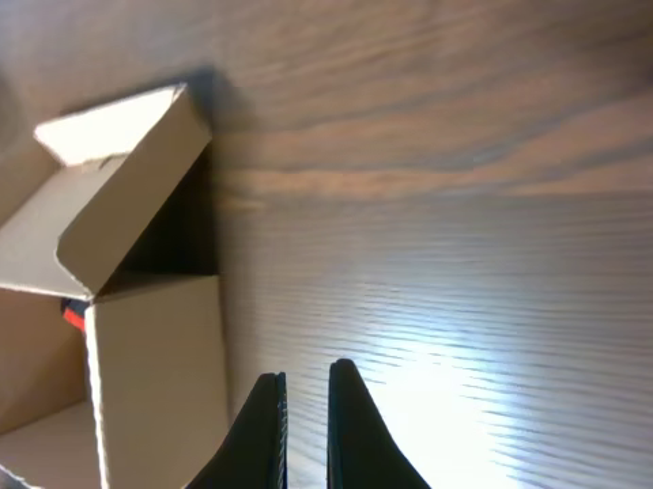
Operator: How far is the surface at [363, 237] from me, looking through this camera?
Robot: Close to 25.3 centimetres.
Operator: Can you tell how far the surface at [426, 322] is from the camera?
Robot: Its depth is about 24.0 centimetres.
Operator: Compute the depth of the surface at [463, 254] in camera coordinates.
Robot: 22.7 centimetres or so.
